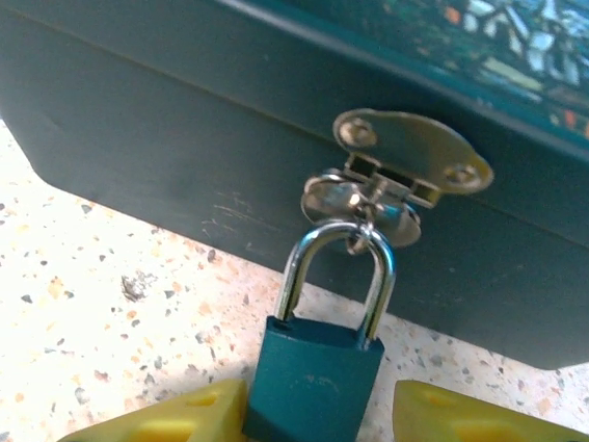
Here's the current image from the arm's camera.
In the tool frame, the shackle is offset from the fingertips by 0.1 cm to the right, 4.1 cm up and 0.3 cm forward.
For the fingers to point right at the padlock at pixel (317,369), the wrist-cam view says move up.
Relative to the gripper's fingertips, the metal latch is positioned 1.2 cm to the right, 5.8 cm up and 0.9 cm back.
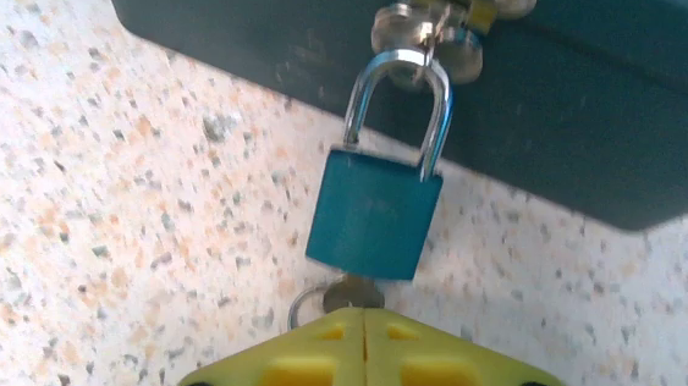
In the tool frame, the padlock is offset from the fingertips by 0.2 cm to the right, 1.9 cm up and 1.8 cm forward.
